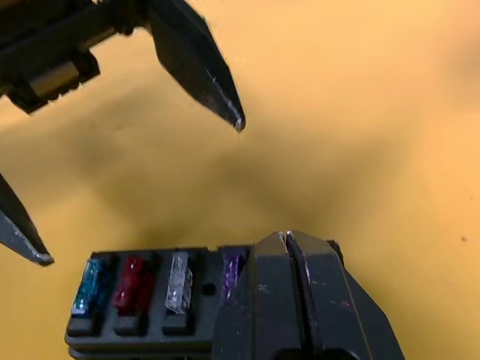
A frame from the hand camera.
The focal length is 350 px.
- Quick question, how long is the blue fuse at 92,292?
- 21 millimetres.
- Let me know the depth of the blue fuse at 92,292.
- 118 millimetres.
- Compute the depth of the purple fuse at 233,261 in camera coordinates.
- 123 millimetres.
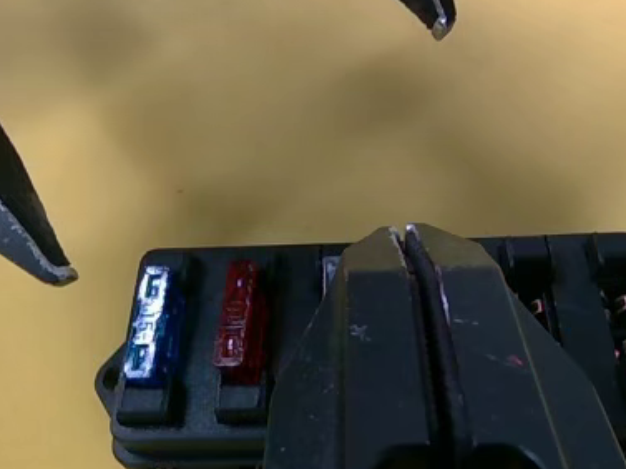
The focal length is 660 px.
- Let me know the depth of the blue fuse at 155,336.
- 112 millimetres.
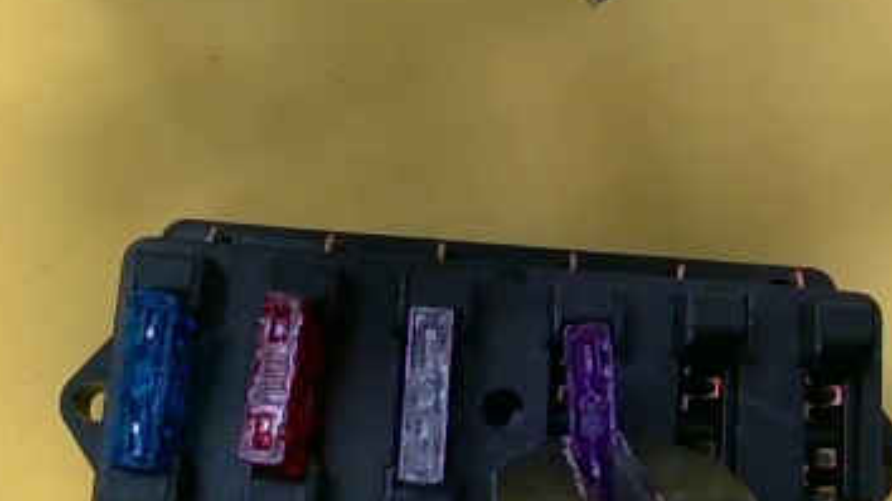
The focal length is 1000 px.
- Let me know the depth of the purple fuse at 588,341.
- 114 millimetres.
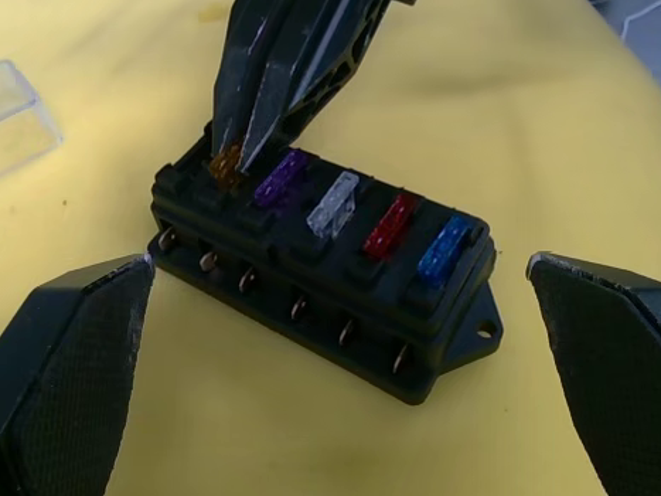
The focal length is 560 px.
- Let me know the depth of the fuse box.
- 137 millimetres.
